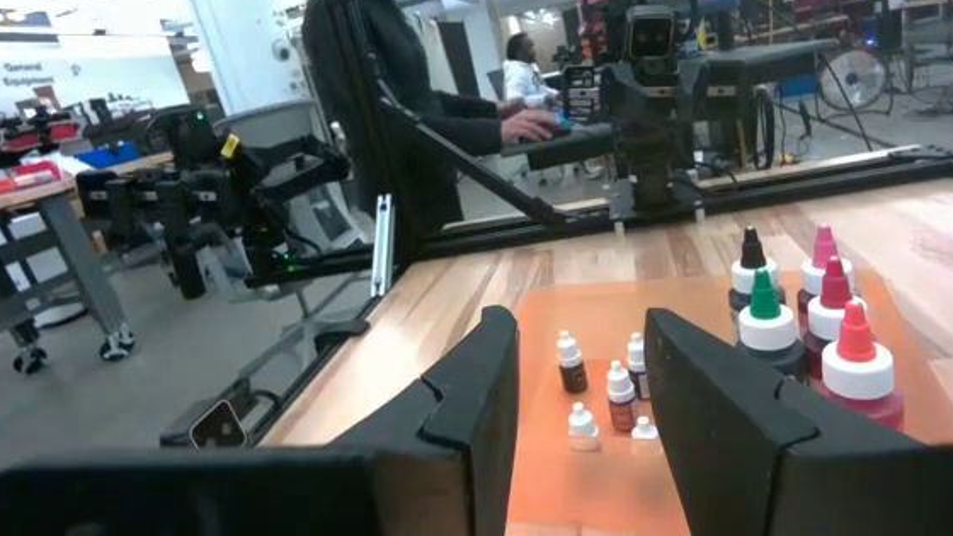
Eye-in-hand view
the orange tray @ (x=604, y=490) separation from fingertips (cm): 25
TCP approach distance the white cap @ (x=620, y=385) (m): 0.21
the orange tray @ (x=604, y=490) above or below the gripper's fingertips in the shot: below
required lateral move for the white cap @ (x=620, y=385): right
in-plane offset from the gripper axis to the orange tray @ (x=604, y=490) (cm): right by 3, down by 20
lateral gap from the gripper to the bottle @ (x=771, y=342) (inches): right by 4
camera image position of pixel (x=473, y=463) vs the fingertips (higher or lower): lower
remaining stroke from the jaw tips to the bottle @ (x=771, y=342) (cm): 15
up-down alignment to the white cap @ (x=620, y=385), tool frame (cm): down by 17
